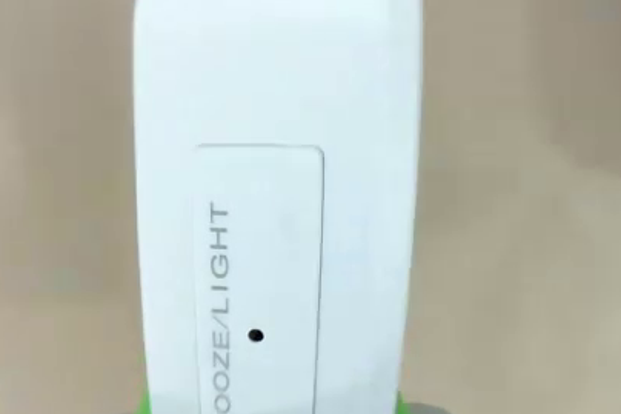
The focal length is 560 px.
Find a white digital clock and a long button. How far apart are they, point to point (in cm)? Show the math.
White digital clock: at (277, 50), depth ≈ 8.3 cm
Long button: at (260, 311), depth ≈ 9.4 cm
Difference across the image ≈ 4.2 cm
Depth difference = 9.4 - 8.3 = 1.1 cm
Distance = √(difference across the image² + depth difference²) = √(4.2² + 1.1²) = 4.3 cm
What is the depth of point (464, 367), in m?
0.271
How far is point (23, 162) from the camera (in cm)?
22.7
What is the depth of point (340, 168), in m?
0.087
